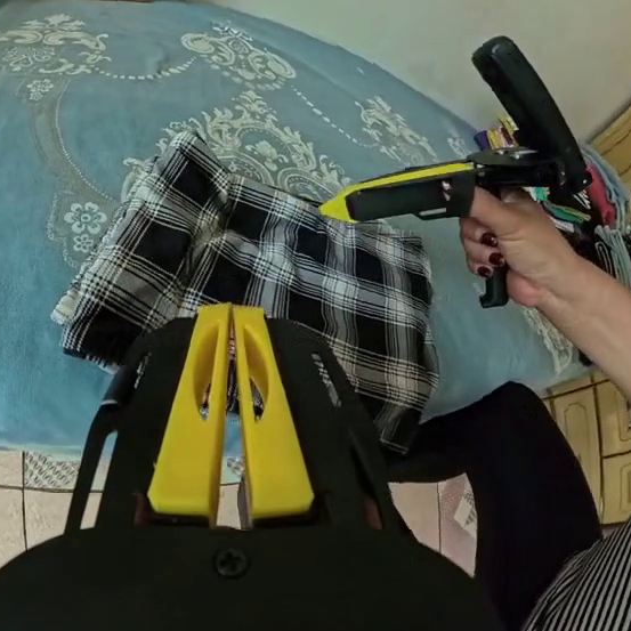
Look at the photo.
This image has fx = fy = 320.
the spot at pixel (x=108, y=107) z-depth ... 13.7 in
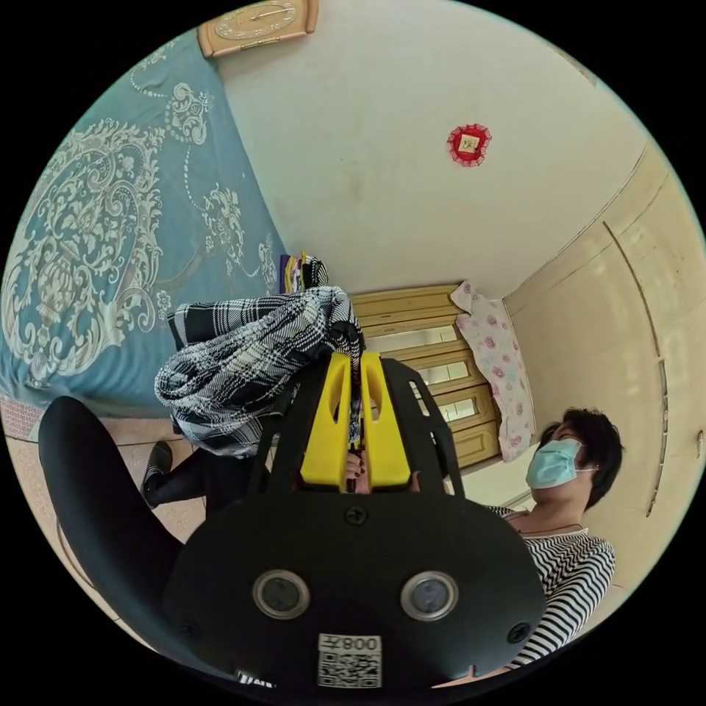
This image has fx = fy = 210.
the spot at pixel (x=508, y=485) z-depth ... 66.7 in
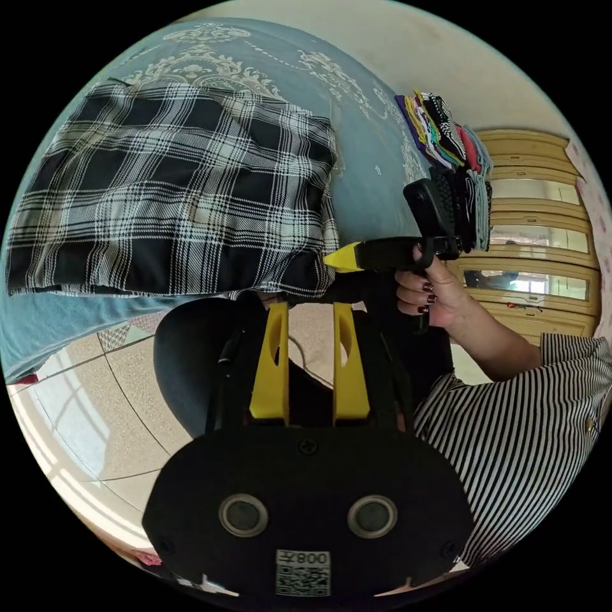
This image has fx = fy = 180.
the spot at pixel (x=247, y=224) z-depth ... 6.3 in
